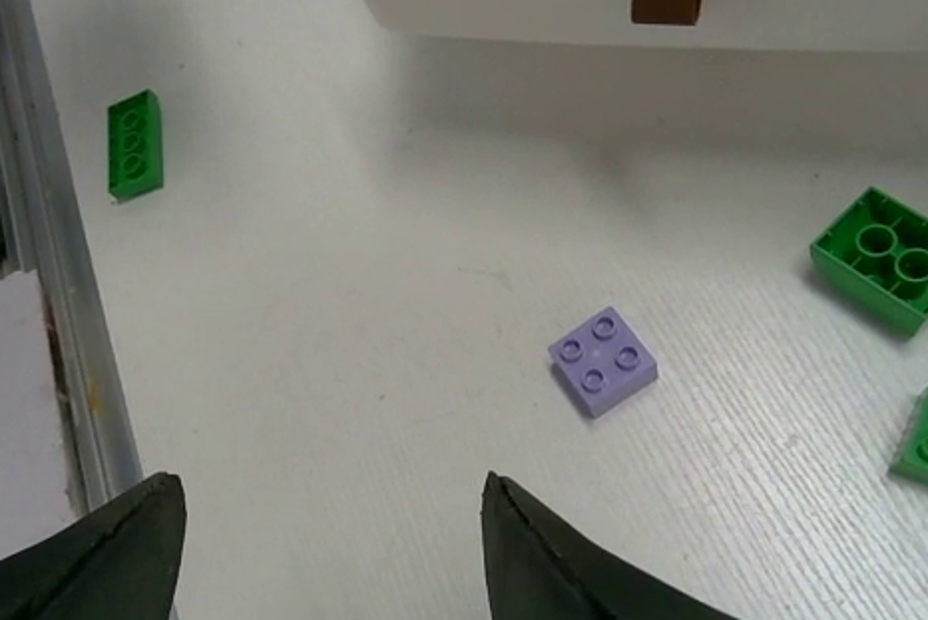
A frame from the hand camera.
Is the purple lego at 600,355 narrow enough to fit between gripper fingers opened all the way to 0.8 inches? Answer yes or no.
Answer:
no
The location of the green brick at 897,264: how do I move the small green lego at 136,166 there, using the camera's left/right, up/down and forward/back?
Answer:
13.0 inches to the right, 3.5 inches down and 6.9 inches back
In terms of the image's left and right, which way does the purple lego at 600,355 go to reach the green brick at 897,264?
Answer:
right
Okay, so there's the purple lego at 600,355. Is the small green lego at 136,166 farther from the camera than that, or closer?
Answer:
farther
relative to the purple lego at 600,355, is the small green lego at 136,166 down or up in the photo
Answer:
up
